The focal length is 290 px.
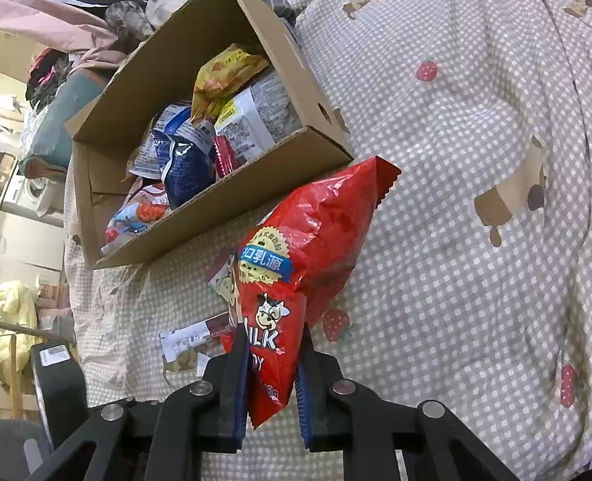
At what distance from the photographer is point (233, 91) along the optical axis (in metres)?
0.22

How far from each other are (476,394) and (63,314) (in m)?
2.46

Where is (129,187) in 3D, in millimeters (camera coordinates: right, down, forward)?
(-222, -75, 347)

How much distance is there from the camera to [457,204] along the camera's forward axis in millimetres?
164

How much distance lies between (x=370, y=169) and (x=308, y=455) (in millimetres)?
187

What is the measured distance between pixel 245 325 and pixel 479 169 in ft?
0.55

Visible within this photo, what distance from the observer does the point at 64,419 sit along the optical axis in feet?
0.27

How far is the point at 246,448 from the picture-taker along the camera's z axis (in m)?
0.19

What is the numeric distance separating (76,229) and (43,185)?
0.54 meters

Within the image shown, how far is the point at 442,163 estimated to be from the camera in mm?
174

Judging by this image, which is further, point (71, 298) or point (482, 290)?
point (71, 298)

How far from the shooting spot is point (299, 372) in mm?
84

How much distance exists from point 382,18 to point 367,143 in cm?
16.4

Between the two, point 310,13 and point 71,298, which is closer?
point 310,13

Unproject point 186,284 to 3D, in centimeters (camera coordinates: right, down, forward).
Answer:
(-11.1, 4.4, 28.0)

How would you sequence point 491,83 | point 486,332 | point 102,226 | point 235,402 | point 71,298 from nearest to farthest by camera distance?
point 235,402 < point 486,332 < point 491,83 < point 102,226 < point 71,298

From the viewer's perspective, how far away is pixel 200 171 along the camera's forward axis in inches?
8.79

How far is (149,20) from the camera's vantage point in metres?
0.77

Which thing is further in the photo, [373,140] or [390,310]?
[373,140]

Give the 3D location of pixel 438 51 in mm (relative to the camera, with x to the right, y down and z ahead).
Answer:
(124, -161, 191)

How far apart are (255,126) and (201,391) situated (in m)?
0.19

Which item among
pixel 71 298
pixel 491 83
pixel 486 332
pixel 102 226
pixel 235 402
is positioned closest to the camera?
pixel 235 402

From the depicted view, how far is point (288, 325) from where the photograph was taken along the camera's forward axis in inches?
3.68
